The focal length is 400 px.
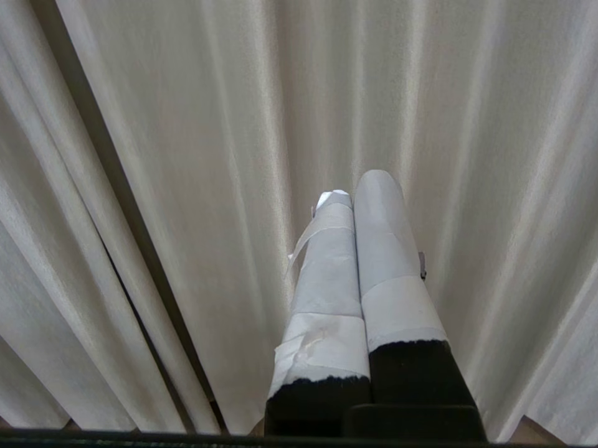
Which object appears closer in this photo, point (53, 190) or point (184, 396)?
point (53, 190)

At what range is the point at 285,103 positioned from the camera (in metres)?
0.521

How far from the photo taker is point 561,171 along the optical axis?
20.26 inches

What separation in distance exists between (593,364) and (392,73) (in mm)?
628

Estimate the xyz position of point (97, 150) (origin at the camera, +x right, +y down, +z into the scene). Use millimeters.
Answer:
(-299, -110, 609)

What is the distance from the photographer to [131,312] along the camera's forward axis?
0.767 metres

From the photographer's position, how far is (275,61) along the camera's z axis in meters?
0.474

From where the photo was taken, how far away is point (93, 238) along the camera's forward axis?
67.0 centimetres

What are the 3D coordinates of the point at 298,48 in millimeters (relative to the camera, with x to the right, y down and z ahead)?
(0, -227, 516)

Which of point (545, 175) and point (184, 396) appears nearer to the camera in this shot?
point (545, 175)

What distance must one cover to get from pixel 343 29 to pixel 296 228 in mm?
288

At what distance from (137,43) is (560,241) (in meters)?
0.649

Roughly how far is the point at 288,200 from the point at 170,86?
0.735ft

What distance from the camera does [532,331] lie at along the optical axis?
2.188ft

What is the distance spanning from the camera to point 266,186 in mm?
575

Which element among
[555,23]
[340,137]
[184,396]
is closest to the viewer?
[555,23]

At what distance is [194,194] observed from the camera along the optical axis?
65.6cm

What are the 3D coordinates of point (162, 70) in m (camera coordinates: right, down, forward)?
(-0.181, -0.205, 0.541)

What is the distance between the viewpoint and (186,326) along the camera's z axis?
83.1 centimetres

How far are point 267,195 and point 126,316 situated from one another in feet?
1.296

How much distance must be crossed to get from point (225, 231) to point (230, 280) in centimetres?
11.7

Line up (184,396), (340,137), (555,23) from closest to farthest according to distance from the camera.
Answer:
(555,23) < (340,137) < (184,396)
